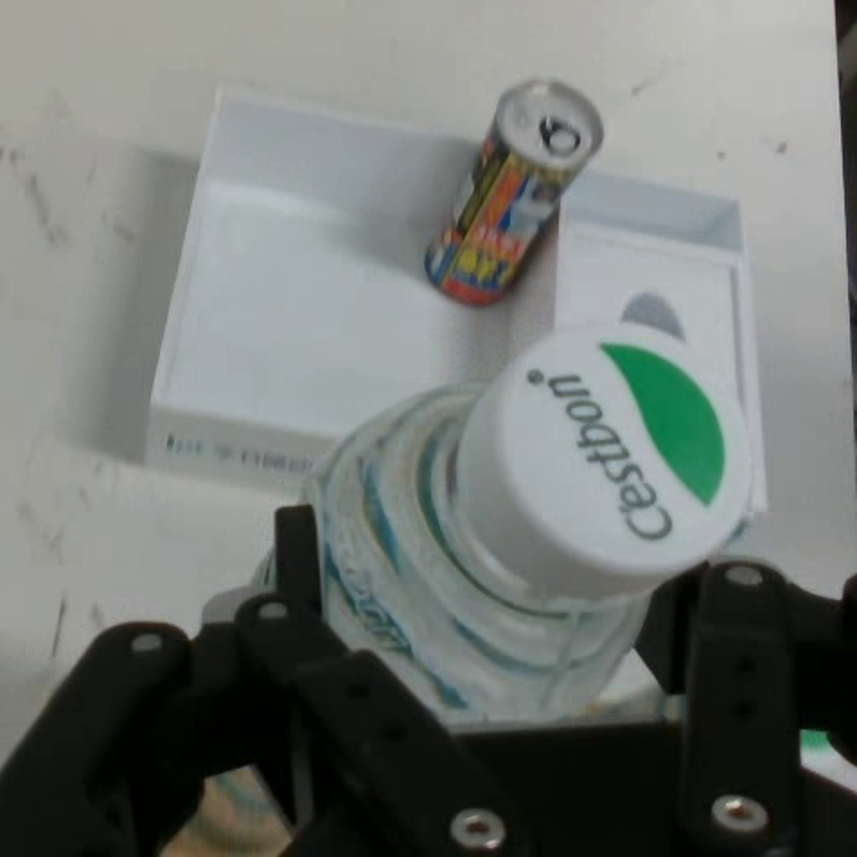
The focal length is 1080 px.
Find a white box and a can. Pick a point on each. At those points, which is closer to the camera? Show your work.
White box: at (248, 336), depth ≈ 60.7 cm
Can: at (509, 193), depth ≈ 54.9 cm
Comparison: 54.9 < 60.7
Closer to the camera: can
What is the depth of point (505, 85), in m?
0.723
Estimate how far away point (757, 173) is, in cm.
72.9
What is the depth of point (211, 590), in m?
0.546
